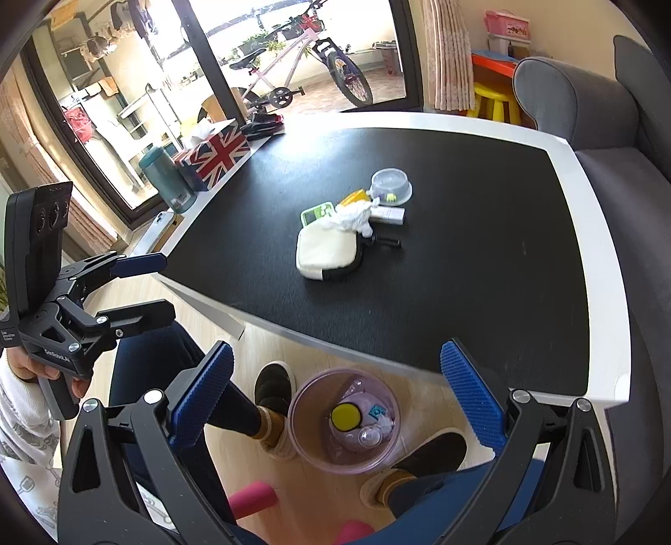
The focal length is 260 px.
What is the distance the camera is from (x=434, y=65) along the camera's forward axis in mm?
952

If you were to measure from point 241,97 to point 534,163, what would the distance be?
5.362 ft

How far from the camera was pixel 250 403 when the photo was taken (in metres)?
0.468

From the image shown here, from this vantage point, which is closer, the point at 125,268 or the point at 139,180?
the point at 125,268

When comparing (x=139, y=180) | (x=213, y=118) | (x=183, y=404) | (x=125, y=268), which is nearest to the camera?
(x=183, y=404)

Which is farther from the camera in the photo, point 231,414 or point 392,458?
point 392,458

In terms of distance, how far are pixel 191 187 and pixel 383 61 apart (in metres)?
2.521

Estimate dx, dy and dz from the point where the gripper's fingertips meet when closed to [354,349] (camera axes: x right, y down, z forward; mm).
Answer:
(17, 37, 109)

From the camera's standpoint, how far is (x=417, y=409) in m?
0.560

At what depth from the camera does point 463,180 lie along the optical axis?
33.1 centimetres

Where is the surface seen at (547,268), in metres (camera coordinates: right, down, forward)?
(0.245, -0.004, 0.224)

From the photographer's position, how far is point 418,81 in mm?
1186

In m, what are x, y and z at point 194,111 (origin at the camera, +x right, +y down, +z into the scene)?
(-1.654, -1.895, 2.269)

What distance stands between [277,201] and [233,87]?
145.6 centimetres

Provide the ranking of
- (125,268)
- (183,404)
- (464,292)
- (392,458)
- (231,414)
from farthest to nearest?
(392,458)
(231,414)
(464,292)
(125,268)
(183,404)

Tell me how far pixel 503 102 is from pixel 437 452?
60.57 inches

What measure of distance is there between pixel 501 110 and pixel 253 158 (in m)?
1.252

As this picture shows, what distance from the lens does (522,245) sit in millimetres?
249

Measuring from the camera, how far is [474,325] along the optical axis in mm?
219

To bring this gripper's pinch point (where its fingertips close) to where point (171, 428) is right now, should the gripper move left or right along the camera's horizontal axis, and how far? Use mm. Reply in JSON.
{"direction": "left", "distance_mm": 51}

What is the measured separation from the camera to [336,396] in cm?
58.4

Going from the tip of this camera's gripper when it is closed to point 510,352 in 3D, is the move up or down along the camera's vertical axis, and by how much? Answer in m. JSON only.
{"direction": "down", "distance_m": 0.039}

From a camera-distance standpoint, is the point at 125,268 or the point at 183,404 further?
the point at 125,268

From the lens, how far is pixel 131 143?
1.835 meters

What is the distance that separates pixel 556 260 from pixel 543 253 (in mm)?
21

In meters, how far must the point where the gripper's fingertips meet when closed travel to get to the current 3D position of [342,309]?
0.138

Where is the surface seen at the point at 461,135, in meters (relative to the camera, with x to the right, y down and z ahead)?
(0.243, -0.265, 0.405)
